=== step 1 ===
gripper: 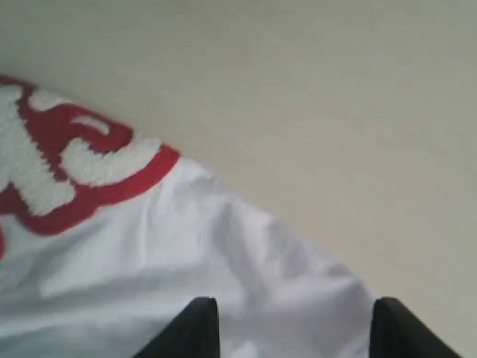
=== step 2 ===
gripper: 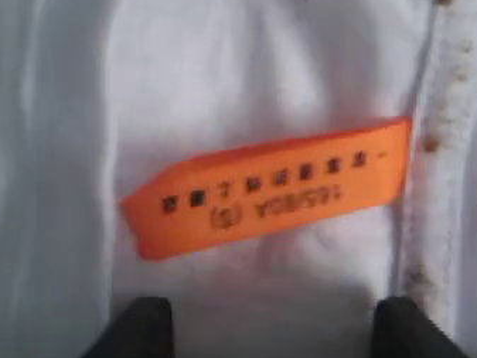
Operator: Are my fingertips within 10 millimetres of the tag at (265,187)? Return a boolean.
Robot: False
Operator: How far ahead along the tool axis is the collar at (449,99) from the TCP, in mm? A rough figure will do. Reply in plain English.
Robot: The collar at (449,99) is 17 millimetres ahead.
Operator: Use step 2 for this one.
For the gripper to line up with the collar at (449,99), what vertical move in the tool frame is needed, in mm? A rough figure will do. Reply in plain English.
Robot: Go 40 millimetres up.
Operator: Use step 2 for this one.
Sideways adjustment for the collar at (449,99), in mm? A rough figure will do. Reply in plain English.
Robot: Should be 30 millimetres right.
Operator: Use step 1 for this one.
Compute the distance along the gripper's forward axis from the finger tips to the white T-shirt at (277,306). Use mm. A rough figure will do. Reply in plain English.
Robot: 123 millimetres ahead.
